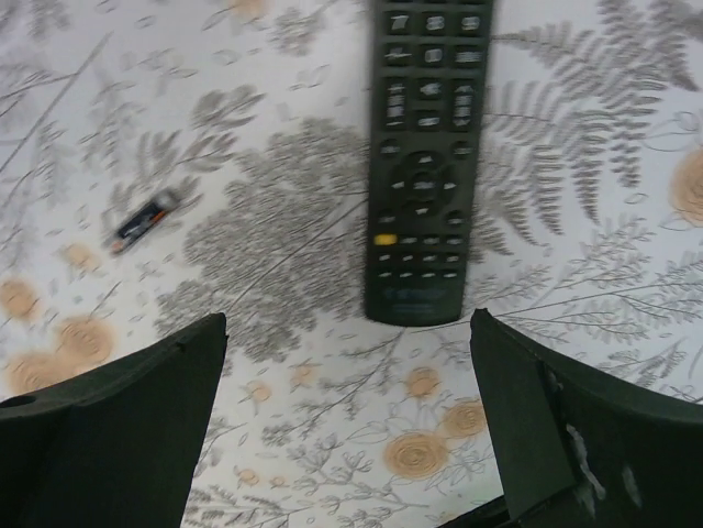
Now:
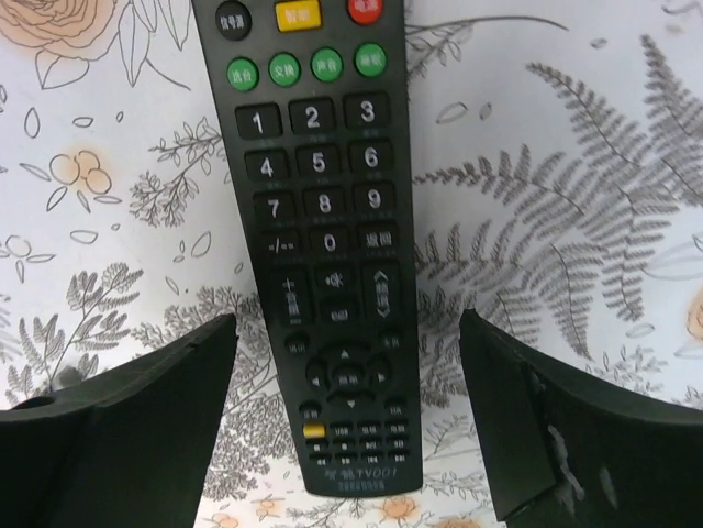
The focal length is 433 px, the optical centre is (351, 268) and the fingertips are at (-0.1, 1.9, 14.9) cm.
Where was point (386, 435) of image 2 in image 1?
[441, 250]
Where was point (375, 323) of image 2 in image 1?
[451, 135]
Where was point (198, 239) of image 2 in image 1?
[316, 70]
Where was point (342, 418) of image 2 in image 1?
[408, 229]
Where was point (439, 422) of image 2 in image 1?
[471, 281]
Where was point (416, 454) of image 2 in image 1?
[462, 276]
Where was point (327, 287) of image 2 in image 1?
[422, 96]
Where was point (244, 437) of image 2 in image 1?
[301, 283]
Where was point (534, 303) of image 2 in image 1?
[559, 162]
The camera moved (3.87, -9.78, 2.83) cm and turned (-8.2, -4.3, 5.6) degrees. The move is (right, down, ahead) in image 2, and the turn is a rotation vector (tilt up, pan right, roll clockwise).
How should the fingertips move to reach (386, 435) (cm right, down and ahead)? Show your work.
Same point in image 1: (441, 250)
Lens distortion: small
Corrected for the turn = (441, 250) rotated by (8.2, 4.3, -5.6) degrees = (472, 176)
Shift in y = 176 - 435 = -259 px
Pixels from centre = 176 - 268 = -92 px
Depth = (focal length * move down - pixels from centre * move ahead) / shift = (433 * (-9.78) - (-92) * 2.83) / (-259) = (-4234.74 - (-260.36)) / (-259) = -3974.38 / (-259) = 15.3 cm
Right of the camera = (x - centre x) * depth / focal length = (386 - 351) * 15.3 / 433 = 1.2 cm
Down from the camera = (y - centre y) * depth / focal length = (435 - 268) * 15.3 / 433 = 5.9 cm
From the fingertips = (right, down, depth) - fingertips = (1.2, 5.9, 15.3) - (-0.1, 1.9, 14.9) = (1.3, 4.0, 0.4) cm
Between the fingers? no
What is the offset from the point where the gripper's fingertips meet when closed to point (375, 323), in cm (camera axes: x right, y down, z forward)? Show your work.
Same point in image 1: (451, 135)
Lens distortion: small
Corrected for the turn = (451, 135) rotated by (8.2, 4.3, -5.6) degrees = (475, 48)
Shift in y = 48 - 323 = -275 px
Pixels from centre = 48 - 268 = -220 px
Depth = (focal length * move down - pixels from centre * move ahead) / shift = (433 * (-9.78) - (-220) * 2.83) / (-275) = (-4234.74 - (-622.6)) / (-275) = -3612.14 / (-275) = 13.1 cm
Right of the camera = (x - centre x) * depth / focal length = (375 - 351) * 13.1 / 433 = 0.7 cm
Down from the camera = (y - centre y) * depth / focal length = (323 - 268) * 13.1 / 433 = 1.7 cm
From the fingertips = (right, down, depth) - fingertips = (0.7, 1.7, 13.1) - (-0.1, 1.9, 14.9) = (0.8, -0.2, -1.8) cm
Between the fingers? maybe
